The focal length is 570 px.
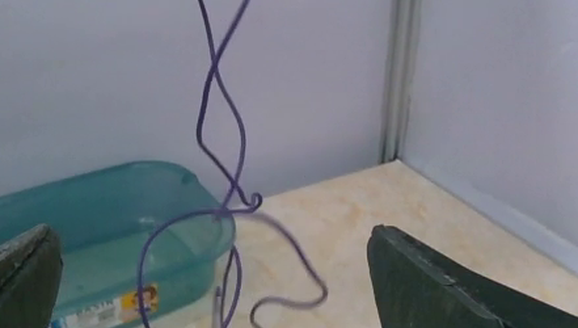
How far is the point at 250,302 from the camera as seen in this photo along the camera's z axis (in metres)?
0.660

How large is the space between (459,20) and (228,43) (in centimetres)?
32.8

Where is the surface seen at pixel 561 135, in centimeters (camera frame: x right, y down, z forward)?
(33.4, -3.5, 73.3)

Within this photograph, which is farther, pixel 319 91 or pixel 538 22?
pixel 319 91

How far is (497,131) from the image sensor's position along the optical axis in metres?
0.818

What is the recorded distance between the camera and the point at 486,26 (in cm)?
78.7

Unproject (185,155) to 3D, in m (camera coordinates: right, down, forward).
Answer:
(-0.152, -0.012, 0.815)

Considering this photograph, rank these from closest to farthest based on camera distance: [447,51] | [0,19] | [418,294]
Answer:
[418,294], [0,19], [447,51]

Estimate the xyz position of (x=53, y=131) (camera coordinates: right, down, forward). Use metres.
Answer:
(-0.303, -0.041, 0.701)

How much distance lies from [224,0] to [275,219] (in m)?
0.309

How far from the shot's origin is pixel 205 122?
810 mm

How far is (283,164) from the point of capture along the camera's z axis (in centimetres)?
91.3

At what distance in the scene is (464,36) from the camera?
2.694 feet

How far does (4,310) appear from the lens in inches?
4.17

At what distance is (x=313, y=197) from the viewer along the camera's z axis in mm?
859

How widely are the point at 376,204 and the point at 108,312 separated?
0.430 meters

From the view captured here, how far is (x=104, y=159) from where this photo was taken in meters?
0.754

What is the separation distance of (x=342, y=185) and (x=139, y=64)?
362mm

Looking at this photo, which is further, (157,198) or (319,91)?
(319,91)

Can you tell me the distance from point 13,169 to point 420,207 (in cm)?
56.2

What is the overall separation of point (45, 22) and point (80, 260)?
0.992 ft

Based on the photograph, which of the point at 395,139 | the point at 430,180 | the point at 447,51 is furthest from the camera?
the point at 395,139

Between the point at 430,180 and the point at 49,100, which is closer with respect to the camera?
the point at 49,100
